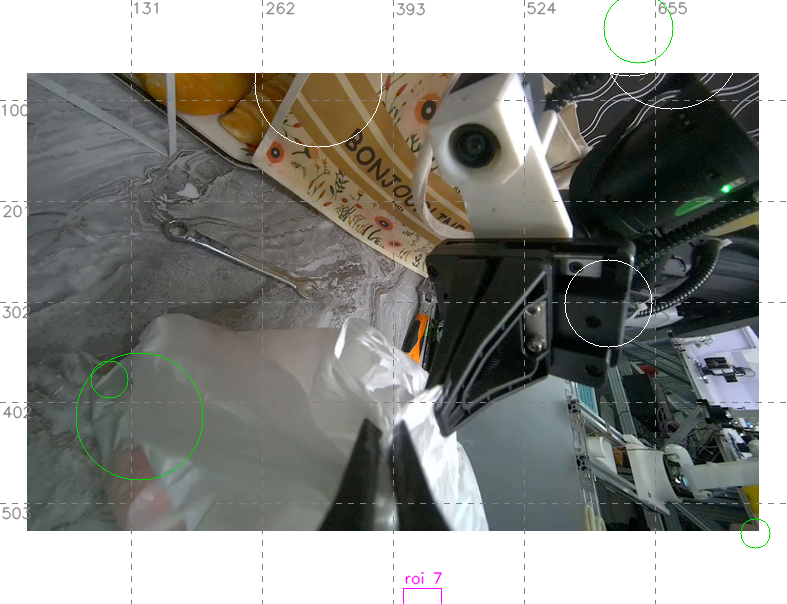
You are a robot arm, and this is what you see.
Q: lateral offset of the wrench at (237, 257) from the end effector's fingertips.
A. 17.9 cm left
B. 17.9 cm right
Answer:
A.
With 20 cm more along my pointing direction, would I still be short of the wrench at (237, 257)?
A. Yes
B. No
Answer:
A.
